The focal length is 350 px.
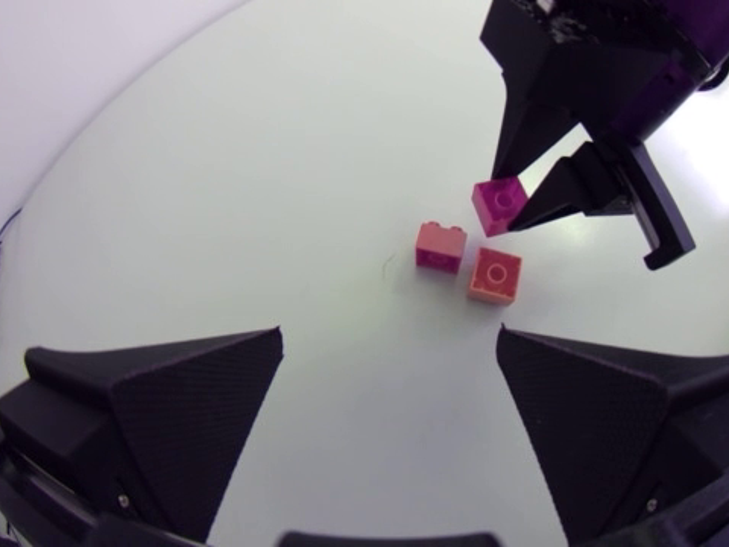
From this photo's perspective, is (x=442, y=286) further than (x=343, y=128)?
No

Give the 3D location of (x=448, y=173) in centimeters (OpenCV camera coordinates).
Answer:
(7.0, -8.2, 27.2)

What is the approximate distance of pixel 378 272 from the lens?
0.254 metres

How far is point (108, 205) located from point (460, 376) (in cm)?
42.2

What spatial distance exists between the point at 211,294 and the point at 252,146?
152mm

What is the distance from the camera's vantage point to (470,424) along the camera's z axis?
0.209m

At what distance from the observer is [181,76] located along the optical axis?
1.306 feet

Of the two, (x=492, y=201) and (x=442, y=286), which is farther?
(x=442, y=286)

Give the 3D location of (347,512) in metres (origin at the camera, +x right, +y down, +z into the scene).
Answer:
(-0.015, 0.168, 0.200)

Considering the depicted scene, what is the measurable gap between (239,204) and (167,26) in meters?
0.434

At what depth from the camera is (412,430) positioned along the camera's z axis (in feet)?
0.702

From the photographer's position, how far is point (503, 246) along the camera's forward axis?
24.5 centimetres

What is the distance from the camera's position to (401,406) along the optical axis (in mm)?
221

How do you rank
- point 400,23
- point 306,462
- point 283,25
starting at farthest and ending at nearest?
1. point 283,25
2. point 400,23
3. point 306,462

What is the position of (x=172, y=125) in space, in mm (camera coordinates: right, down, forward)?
(-246, -180, 358)

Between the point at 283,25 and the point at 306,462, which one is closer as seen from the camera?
the point at 306,462

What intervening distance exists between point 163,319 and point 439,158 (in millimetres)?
282

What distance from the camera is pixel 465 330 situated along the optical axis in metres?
0.230

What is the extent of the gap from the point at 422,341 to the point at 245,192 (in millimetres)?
203

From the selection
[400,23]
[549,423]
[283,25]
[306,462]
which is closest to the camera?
[549,423]

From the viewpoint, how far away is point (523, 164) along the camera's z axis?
0.638ft

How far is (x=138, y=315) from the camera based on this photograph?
0.902 feet

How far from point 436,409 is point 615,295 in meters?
0.164
